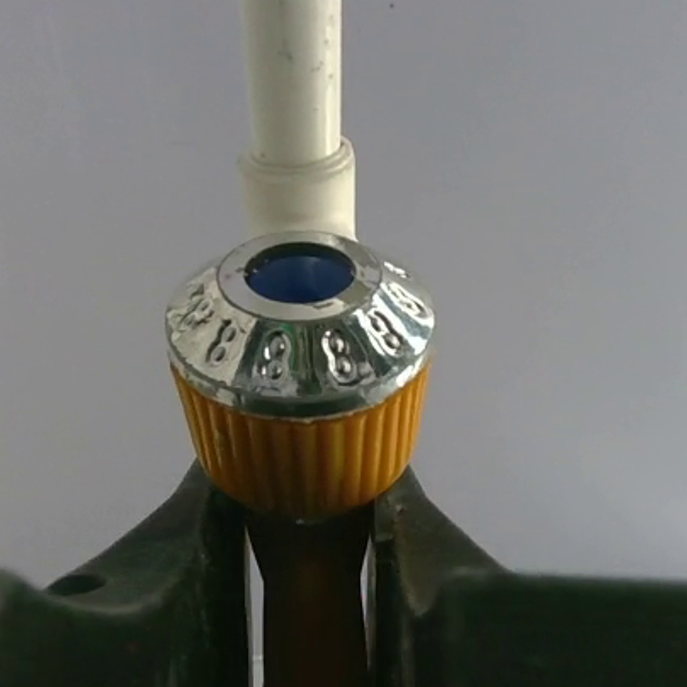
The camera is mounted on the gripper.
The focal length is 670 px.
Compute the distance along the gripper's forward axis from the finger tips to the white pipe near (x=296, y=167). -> 7.2 centimetres in the pointing direction.
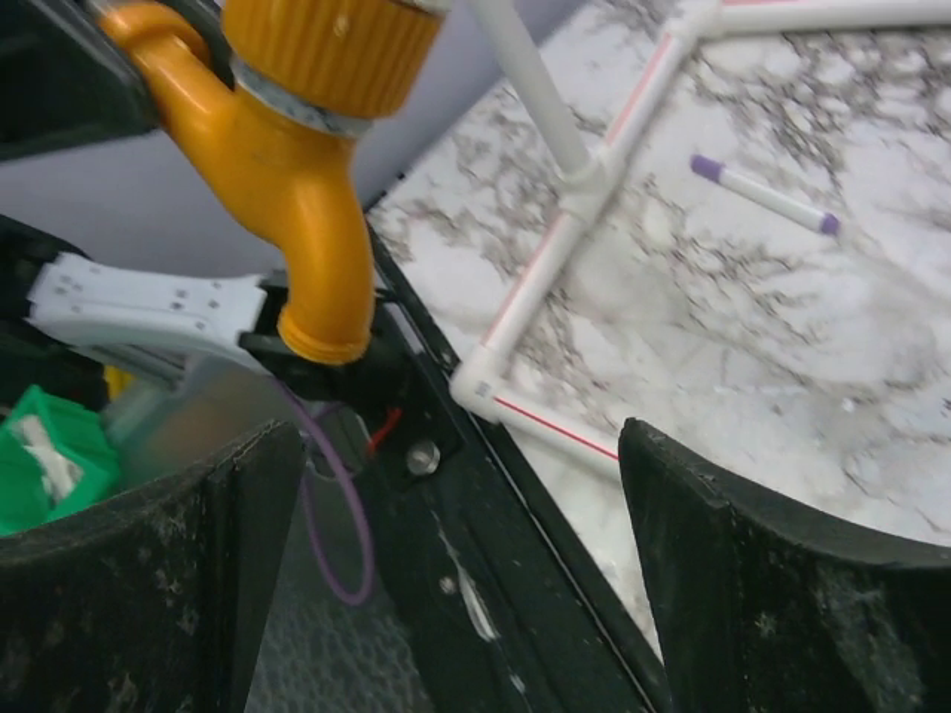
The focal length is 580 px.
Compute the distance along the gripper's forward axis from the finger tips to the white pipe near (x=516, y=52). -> 30.0 centimetres in the pointing direction.
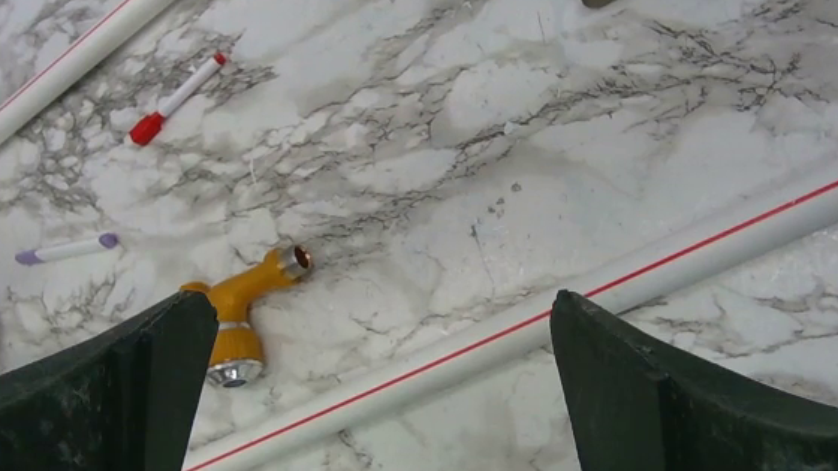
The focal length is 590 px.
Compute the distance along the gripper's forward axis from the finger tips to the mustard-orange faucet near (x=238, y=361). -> 9.5 centimetres in the pointing direction.
